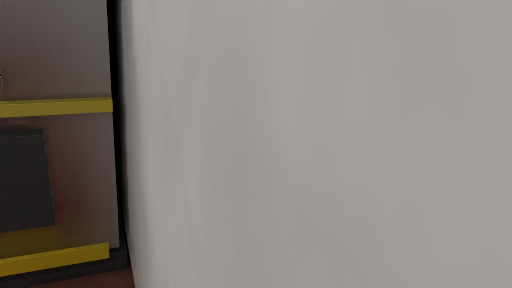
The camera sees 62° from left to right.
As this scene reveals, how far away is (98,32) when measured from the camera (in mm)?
1494

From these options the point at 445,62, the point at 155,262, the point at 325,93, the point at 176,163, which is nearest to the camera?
the point at 445,62

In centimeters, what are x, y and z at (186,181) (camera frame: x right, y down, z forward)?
(-11.9, 6.4, 72.5)

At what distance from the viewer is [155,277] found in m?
1.23

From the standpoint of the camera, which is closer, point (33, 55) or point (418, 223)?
point (418, 223)

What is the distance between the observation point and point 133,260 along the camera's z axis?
1.93m

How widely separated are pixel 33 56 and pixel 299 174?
4.651 feet

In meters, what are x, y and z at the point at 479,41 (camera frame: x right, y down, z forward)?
(0.092, -0.042, 0.174)

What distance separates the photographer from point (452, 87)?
18.8 cm

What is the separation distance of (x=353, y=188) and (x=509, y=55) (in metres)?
0.13

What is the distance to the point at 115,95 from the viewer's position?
2121mm

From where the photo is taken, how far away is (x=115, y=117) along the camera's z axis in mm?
2256

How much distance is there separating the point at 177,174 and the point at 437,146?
2.105 feet

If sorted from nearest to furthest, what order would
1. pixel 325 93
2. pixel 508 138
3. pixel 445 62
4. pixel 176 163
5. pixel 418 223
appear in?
pixel 508 138 < pixel 445 62 < pixel 418 223 < pixel 325 93 < pixel 176 163

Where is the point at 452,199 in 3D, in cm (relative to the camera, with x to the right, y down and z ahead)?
(9.0, 2.5, 19.4)

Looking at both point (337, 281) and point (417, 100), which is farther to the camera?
point (337, 281)

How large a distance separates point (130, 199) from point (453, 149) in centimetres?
174.9

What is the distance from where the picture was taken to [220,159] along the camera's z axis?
20.79 inches

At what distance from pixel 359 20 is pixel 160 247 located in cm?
95.4

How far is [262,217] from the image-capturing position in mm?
413

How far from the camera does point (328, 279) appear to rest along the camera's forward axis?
30.4cm

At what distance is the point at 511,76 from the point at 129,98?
1.45 metres

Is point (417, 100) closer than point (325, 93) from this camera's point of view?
Yes
